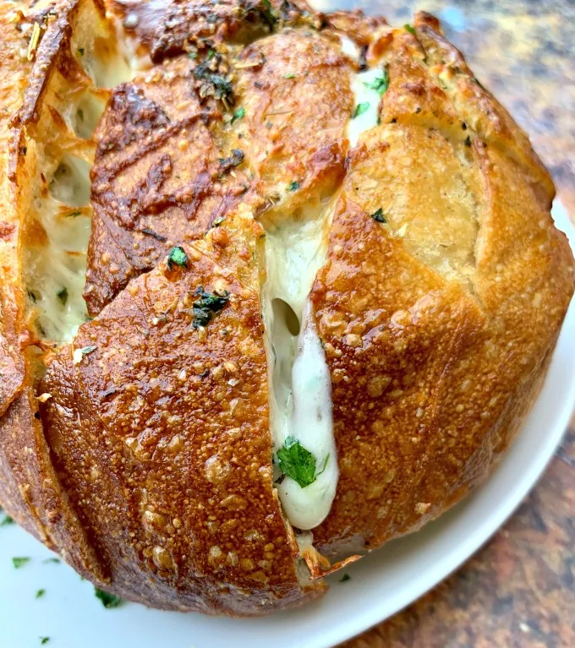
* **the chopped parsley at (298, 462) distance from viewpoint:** 27.3 cm.
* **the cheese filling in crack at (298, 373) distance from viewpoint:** 27.5 cm.
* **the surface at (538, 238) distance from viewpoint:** 29.6 cm.
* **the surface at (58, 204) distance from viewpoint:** 29.4 cm.
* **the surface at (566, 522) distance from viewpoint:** 34.7 cm.
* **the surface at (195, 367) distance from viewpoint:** 26.8 cm.
